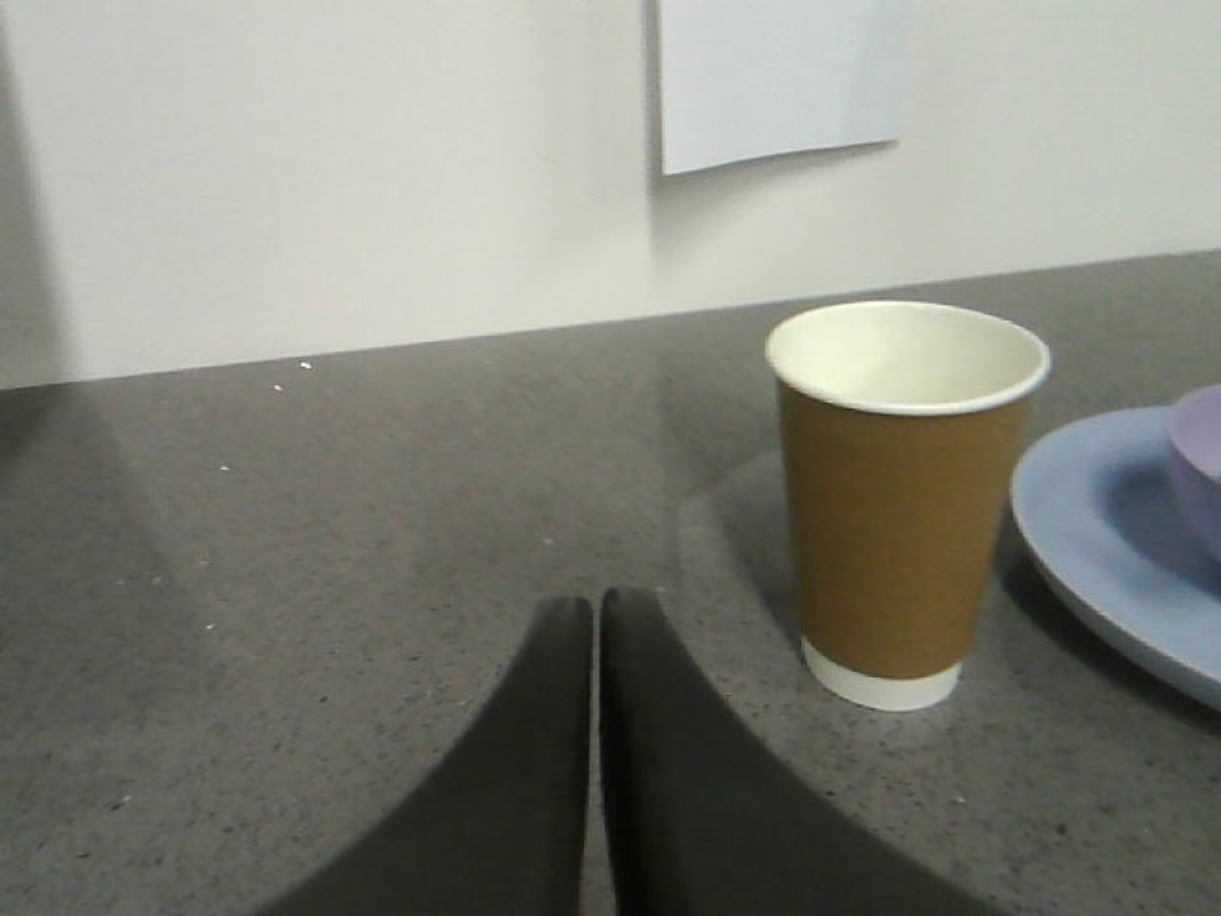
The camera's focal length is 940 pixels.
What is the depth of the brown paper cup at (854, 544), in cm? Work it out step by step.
Real size: about 14.5 cm
Edge pixels: (818, 676), (922, 303)
Apparent size = sqrt((922 - 818)^2 + (676 - 303)^2) = 387 px
Depth = focal length * real size / apparent size = 940 * 14.5 / 387 = 35.2 cm
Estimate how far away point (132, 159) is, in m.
0.622
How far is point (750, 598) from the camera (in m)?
0.402
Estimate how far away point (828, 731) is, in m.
0.335
